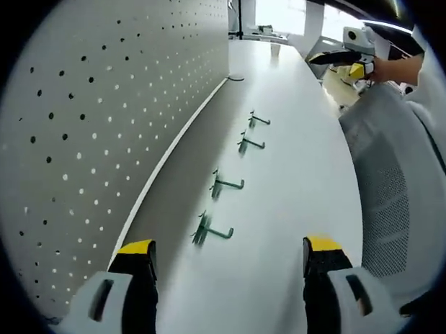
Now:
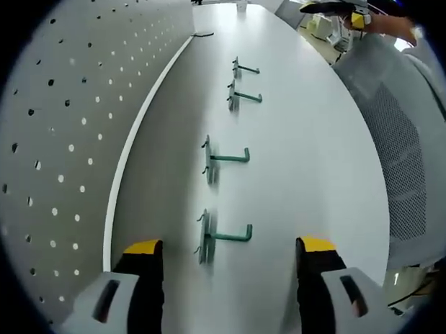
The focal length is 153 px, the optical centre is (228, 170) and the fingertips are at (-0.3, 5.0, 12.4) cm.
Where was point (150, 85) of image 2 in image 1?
[180, 126]
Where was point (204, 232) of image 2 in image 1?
[201, 224]
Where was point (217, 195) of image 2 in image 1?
[215, 205]
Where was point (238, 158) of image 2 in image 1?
[235, 185]
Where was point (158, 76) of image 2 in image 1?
[189, 118]
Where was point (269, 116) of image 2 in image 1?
[266, 160]
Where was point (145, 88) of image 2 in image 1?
[175, 129]
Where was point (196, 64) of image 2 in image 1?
[223, 109]
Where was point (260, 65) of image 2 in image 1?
[274, 116]
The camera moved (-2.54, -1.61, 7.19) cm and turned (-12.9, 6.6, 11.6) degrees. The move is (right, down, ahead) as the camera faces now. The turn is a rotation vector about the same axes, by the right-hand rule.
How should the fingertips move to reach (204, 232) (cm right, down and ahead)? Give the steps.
Same point in image 1: (201, 224)
Lens distortion: small
Without the rotation = (201, 224) rotated by (12.9, -6.6, -11.6) degrees = (192, 194)
Disparity in y = 194 - 232 = -38 px
Pixels from centre = 194 - 170 = 24 px
Depth = (focal length * move down - pixels from centre * move ahead) / disparity = (153 * (-1.61) - 24 * 7.19) / (-38) = (-246.33 - 172.56) / (-38) = -418.89 / (-38) = 11.0 cm
Right of the camera ≈ -1.8 cm
Down from the camera ≈ 4.8 cm
From the fingertips = (right, down, depth) - fingertips = (-1.8, 4.8, 11.0) - (-0.3, 5.0, 12.4) = (-1.5, -0.2, -1.4) cm
Is that point where the fingertips would close? yes
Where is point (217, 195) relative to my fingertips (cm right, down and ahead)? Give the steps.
Same point in image 1: (215, 205)
Lens distortion: small
Without the rotation = (215, 205) rotated by (12.9, -6.6, -11.6) degrees = (201, 174)
Disparity in y = 174 - 195 = -21 px
Pixels from centre = 174 - 170 = 4 px
Depth = (focal length * move down - pixels from centre * move ahead) / disparity = (153 * (-1.61) - 4 * 7.19) / (-21) = (-246.33 - 28.76) / (-21) = -275.09 / (-21) = 13.1 cm
Right of the camera = (x - centre x) * depth / focal length = (217 - 228) * 13.1 / 153 = -0.9 cm
Down from the camera = (y - centre y) * depth / focal length = (195 - 170) * 13.1 / 153 = 2.1 cm
From the fingertips = (right, down, depth) - fingertips = (-0.9, 2.1, 13.1) - (-0.3, 5.0, 12.4) = (-0.6, -2.9, 0.7) cm
Is that point where the fingertips would close? no
